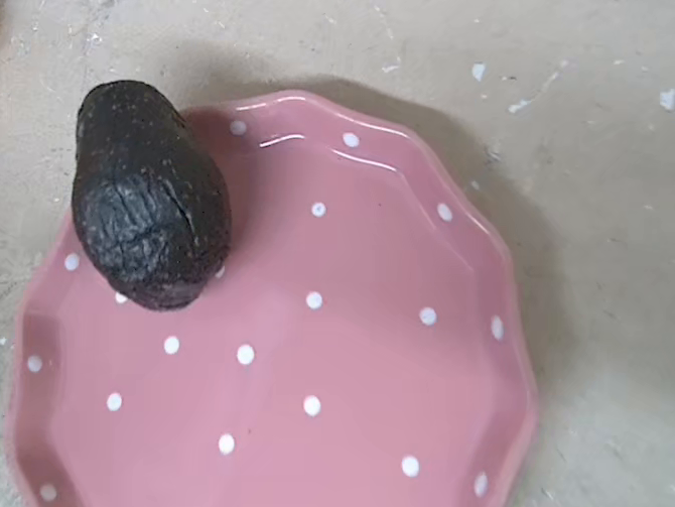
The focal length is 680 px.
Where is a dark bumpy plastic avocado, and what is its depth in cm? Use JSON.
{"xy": [148, 187], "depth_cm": 23.4}
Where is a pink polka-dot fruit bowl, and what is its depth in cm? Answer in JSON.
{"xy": [269, 448], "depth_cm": 24.8}
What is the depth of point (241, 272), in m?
0.27
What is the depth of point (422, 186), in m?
0.26
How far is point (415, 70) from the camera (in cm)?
29.4
